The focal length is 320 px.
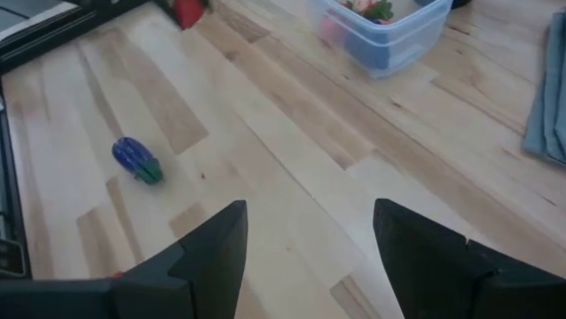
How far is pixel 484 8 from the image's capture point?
441mm

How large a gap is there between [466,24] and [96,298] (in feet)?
1.686

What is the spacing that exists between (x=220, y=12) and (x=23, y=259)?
0.454 metres

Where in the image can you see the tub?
[380,17]

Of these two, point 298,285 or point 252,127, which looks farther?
point 252,127

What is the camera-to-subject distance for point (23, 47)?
1.902 feet

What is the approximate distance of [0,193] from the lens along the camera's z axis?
0.402 m

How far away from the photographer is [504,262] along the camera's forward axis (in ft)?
0.207

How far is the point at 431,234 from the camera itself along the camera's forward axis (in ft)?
0.255

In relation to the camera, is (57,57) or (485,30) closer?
(485,30)

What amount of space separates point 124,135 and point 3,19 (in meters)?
0.483

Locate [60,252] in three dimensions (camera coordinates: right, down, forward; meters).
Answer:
(-0.236, 0.099, 0.338)

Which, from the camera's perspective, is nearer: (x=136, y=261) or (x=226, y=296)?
(x=226, y=296)

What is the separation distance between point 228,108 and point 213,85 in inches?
2.17

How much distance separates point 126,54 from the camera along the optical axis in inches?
21.10

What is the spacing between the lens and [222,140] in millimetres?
387

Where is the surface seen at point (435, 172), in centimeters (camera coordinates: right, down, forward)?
(14.9, 1.2, 31.5)

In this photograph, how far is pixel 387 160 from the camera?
0.331m
